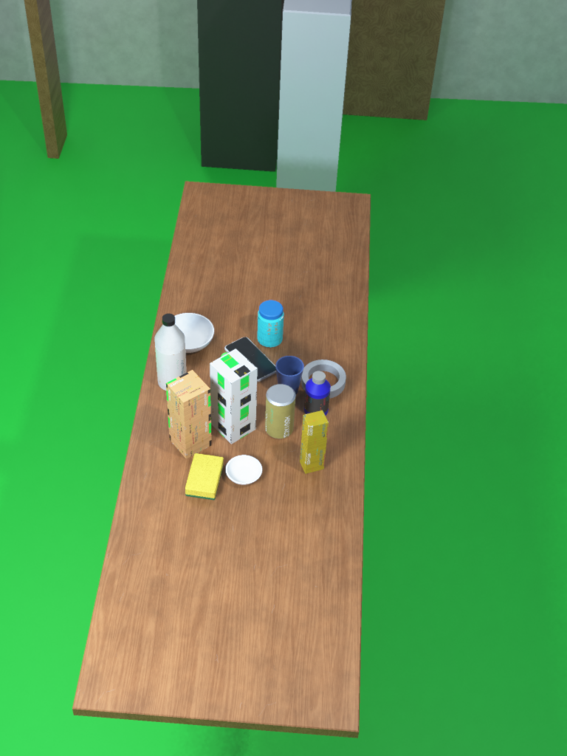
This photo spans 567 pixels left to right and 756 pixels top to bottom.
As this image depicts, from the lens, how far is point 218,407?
7.988ft

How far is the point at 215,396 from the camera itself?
95.19 inches

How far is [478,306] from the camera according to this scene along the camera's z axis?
13.368ft

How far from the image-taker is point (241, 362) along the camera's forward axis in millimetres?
2363

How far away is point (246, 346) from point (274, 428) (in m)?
0.297

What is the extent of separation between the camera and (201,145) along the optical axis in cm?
452.2

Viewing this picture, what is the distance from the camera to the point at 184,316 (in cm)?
270.7

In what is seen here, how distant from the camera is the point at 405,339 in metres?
3.938

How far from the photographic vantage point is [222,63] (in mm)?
4234

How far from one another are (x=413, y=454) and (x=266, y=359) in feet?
3.543

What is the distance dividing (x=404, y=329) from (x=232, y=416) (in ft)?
5.524

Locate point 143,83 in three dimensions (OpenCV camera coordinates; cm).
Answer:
(-64.7, -136.0, 500.2)

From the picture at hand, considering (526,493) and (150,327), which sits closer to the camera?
(526,493)

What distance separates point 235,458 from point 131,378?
1.417m

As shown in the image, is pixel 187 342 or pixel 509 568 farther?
pixel 509 568

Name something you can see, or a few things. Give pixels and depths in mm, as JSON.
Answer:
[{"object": "bowl", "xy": [195, 331], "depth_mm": 2711}, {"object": "box", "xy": [189, 413], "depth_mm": 2337}]

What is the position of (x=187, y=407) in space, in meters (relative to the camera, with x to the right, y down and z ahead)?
(-0.205, 0.063, 2.319)

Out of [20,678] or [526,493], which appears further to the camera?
[526,493]
